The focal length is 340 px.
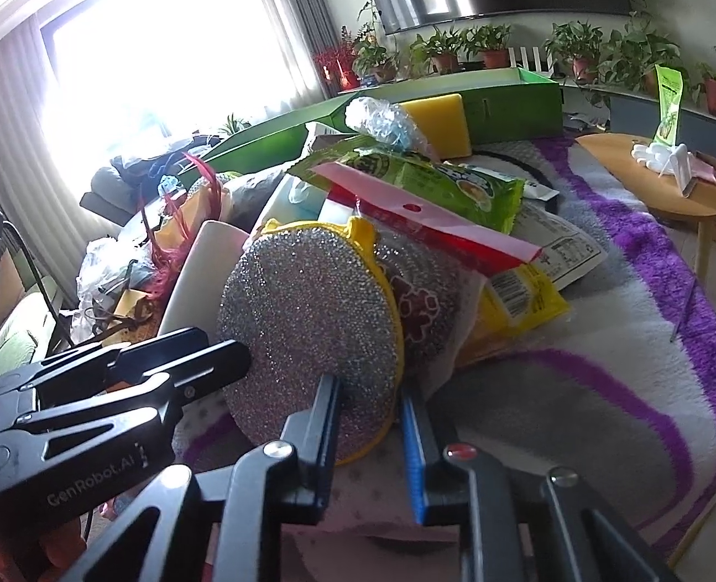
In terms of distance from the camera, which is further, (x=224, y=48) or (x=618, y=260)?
(x=224, y=48)

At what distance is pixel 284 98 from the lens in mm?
2499

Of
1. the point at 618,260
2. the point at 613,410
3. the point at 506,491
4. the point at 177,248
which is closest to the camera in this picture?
the point at 506,491

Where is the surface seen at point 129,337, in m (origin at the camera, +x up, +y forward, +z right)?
(-0.032, 0.206, -0.167)

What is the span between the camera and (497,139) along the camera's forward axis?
34.4 centimetres

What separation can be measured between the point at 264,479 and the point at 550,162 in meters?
0.338

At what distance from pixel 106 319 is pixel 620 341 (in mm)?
337

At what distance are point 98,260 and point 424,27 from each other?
2.237 metres

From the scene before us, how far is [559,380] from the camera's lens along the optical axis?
0.123 meters

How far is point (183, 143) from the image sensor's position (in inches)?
63.33

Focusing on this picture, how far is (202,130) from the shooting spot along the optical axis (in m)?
1.768

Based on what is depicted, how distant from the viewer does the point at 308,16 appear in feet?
7.042

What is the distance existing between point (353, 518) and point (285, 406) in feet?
0.179

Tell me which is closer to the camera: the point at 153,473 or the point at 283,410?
the point at 153,473

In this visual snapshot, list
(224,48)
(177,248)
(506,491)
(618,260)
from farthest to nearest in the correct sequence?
1. (224,48)
2. (177,248)
3. (618,260)
4. (506,491)

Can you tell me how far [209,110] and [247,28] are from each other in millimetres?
787

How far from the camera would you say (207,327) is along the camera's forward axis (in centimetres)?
18.1

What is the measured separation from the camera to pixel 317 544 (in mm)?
157

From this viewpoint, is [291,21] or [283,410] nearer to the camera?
[283,410]

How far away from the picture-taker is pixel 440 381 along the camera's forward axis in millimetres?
123

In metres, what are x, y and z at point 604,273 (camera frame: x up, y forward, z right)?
(0.011, 0.160, 0.143)

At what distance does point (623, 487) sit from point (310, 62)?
3.075 metres

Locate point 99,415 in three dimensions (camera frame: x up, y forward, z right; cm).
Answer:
(-4.1, 8.4, -8.8)
